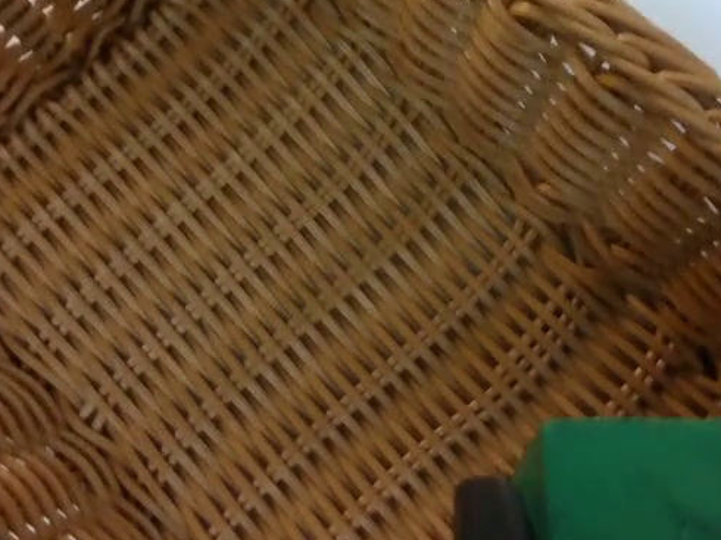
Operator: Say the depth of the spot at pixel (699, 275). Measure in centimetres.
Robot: Roughly 21.8 cm
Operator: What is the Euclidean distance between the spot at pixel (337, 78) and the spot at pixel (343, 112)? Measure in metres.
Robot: Roughly 0.010 m
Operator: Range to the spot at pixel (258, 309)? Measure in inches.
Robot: Roughly 9.7 in
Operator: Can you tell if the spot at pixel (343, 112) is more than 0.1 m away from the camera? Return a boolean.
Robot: True
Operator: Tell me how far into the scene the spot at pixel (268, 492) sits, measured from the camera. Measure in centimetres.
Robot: Roughly 23.7 cm
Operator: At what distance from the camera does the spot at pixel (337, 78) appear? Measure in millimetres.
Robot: Roughly 258 mm
